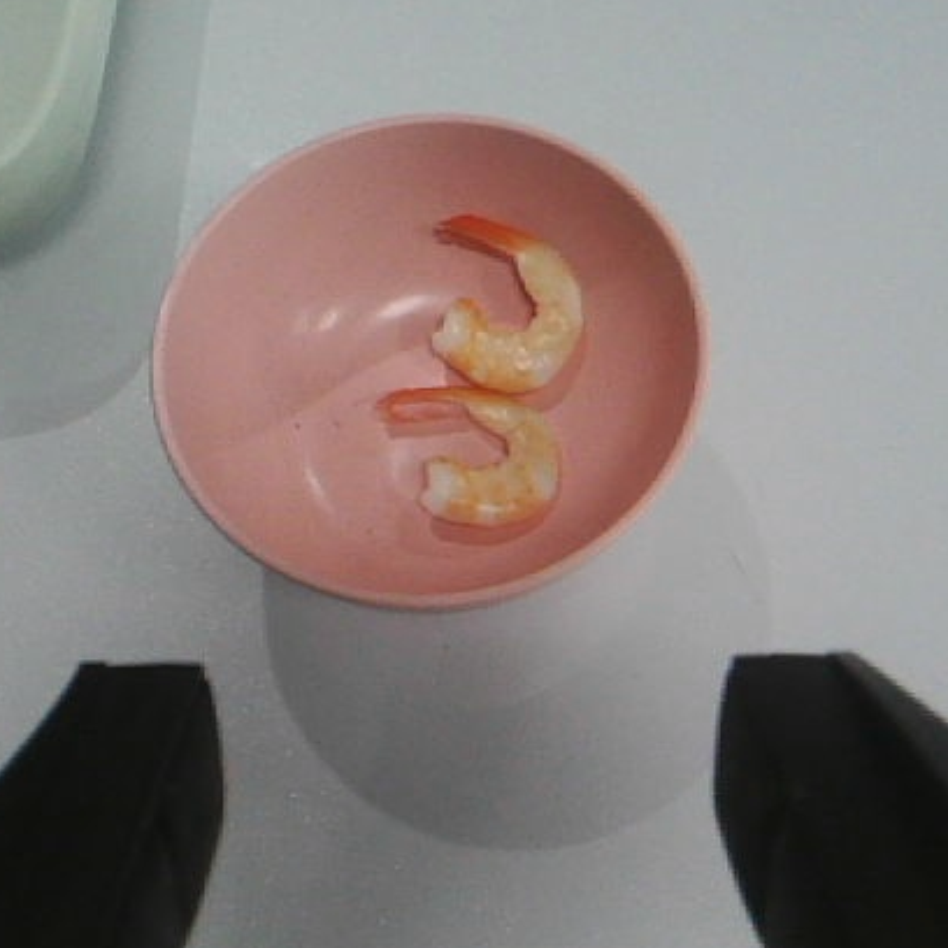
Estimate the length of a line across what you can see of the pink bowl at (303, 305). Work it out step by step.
Actual span ≈ 13.3 cm
Edge pixels: (241, 548), (614, 175)
Apparent span = sqrt((614 - 241)^2 + (548 - 175)^2) = 528 px
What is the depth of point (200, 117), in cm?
38.7
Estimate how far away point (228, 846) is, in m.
0.29
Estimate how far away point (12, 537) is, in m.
0.33
